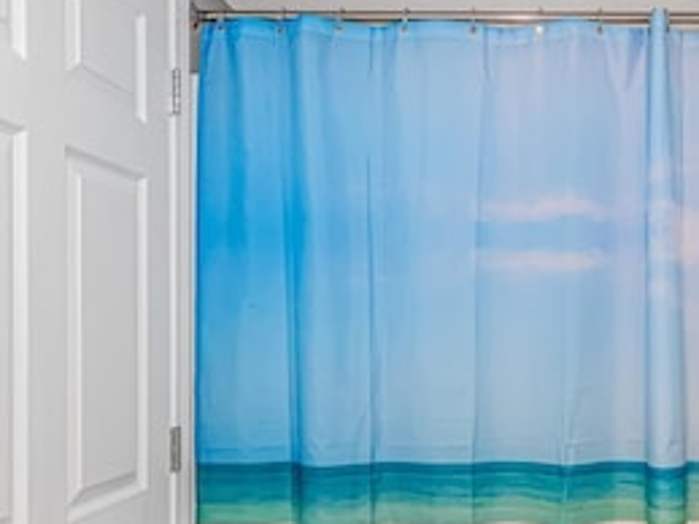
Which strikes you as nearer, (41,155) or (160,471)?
(41,155)

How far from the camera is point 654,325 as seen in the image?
76.3 inches

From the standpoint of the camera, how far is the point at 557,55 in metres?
2.09

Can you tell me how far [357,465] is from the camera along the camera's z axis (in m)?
2.10

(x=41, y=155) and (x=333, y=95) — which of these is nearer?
(x=41, y=155)

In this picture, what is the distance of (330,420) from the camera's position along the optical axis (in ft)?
6.94

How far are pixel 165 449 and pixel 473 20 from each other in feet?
3.94

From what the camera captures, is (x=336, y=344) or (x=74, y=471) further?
(x=336, y=344)

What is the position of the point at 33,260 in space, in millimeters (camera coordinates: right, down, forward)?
(-480, 6, 1539)

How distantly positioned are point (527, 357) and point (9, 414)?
109cm

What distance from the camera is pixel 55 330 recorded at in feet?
5.24

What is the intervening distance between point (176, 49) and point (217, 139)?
0.21 m

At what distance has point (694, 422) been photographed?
1.95 m

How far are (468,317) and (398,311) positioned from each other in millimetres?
166

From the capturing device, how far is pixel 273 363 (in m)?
2.14

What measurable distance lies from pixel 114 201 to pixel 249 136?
45 centimetres

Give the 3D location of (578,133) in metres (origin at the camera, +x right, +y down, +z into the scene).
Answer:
(0.54, -0.30, 2.06)

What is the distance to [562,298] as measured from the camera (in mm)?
2034

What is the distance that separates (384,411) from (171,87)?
0.86m

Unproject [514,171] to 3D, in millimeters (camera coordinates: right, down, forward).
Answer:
(394, -213, 2087)

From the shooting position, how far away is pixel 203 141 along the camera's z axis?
2.22m
